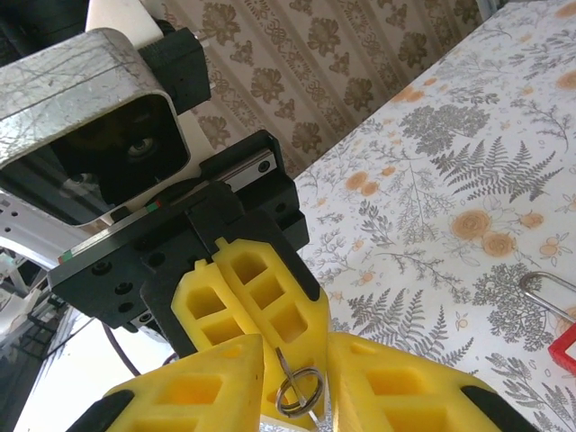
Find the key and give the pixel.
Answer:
(564, 347)

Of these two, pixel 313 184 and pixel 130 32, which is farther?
pixel 313 184

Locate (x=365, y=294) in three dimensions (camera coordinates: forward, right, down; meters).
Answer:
(0.410, 0.088, 0.092)

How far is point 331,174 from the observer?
62.9 centimetres

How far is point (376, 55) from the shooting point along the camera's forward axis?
71.0cm

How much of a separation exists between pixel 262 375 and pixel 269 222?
0.188ft

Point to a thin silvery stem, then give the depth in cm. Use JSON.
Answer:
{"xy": [281, 364], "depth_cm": 10.7}

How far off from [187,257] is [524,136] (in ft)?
1.465

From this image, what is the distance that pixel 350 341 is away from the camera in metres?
0.083

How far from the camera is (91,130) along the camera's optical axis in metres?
0.082

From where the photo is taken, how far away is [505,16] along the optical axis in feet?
2.022

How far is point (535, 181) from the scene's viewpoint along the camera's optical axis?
0.370 metres

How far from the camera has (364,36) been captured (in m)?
0.687

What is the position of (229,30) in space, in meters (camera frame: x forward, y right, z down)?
(0.623, -0.110, -0.331)

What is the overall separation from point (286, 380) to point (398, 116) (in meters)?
0.591

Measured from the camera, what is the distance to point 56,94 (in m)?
0.075

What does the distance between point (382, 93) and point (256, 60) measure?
0.911ft

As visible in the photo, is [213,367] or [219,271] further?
[219,271]

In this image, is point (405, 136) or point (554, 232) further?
point (405, 136)
